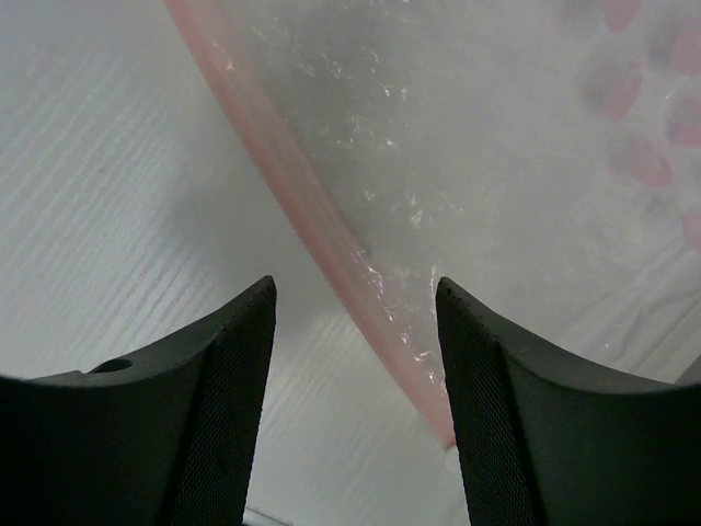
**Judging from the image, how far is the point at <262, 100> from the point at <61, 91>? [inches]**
3.1 inches

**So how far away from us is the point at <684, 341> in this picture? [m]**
0.248 meters

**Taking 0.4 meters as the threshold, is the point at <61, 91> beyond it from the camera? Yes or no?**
No

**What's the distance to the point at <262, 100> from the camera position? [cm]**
18.4 centimeters

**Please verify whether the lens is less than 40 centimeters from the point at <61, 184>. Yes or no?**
Yes

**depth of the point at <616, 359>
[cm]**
24.0 centimeters

